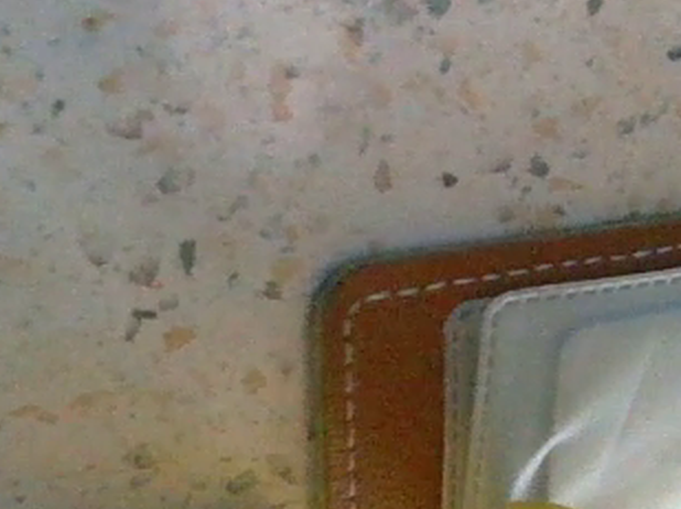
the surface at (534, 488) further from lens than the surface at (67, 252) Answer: Yes
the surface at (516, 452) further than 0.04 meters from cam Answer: Yes
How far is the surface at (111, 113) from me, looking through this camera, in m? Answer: 0.069 meters
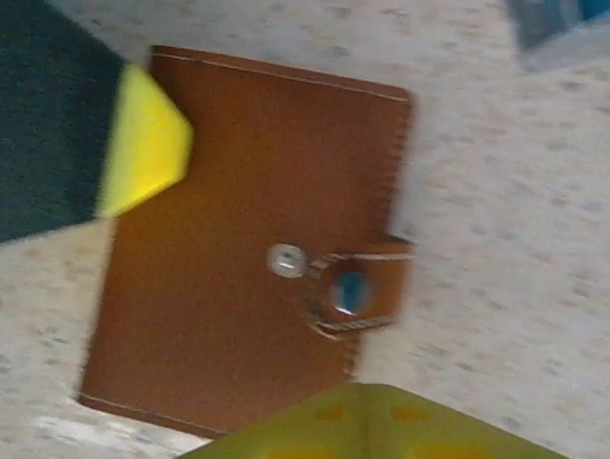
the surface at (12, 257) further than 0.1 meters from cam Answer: Yes
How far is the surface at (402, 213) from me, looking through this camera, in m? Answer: 0.164 meters
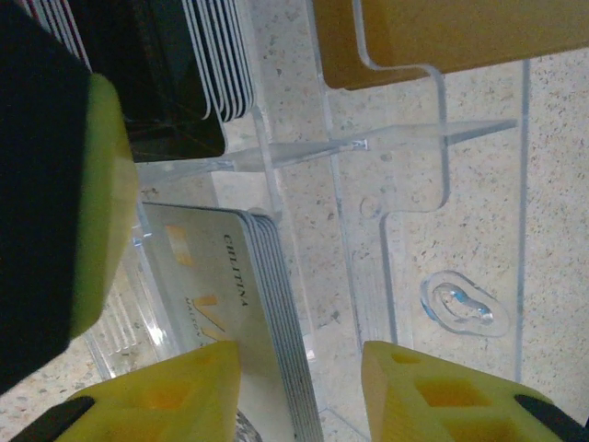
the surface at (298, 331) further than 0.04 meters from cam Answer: Yes
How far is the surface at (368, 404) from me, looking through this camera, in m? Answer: 0.089 meters
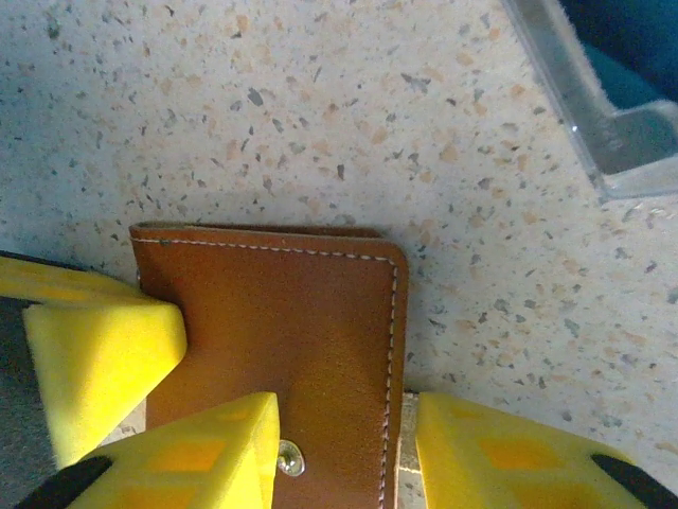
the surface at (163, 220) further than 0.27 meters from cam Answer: No
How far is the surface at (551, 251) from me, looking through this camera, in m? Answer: 0.089 meters
